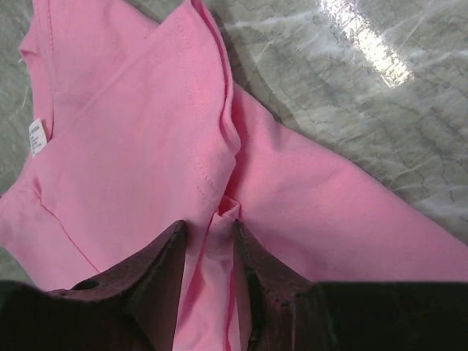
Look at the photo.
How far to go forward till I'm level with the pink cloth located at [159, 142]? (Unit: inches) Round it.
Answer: 2 inches
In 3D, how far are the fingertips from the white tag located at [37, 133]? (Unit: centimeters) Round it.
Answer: 17 centimeters
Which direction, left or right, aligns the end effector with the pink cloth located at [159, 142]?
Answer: Left
